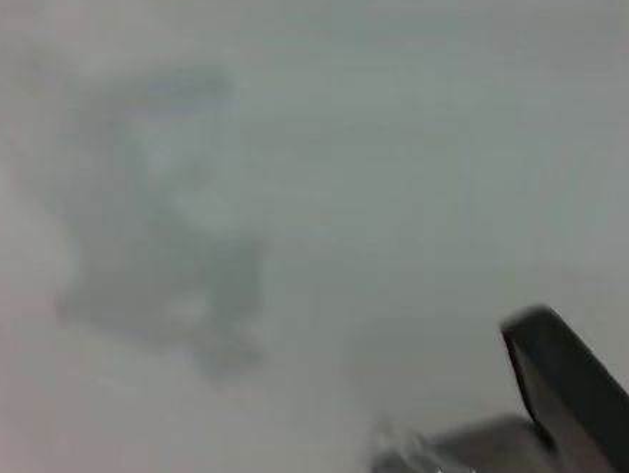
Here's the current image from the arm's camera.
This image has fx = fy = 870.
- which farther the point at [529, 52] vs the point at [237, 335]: The point at [529, 52]
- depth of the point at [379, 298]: 0.378 meters
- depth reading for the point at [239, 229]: 0.398 meters
